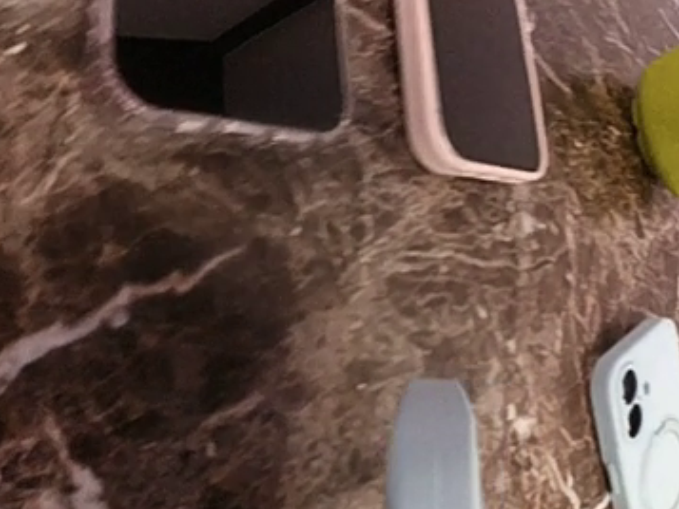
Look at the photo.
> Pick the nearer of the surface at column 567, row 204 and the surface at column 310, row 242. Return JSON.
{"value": "surface at column 310, row 242"}
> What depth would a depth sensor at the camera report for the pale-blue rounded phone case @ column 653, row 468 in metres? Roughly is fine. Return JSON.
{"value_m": 0.28}
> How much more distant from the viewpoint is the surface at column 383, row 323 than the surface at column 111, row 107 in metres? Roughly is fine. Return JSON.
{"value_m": 0.05}
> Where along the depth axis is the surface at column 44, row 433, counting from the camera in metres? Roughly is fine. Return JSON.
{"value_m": 0.12}
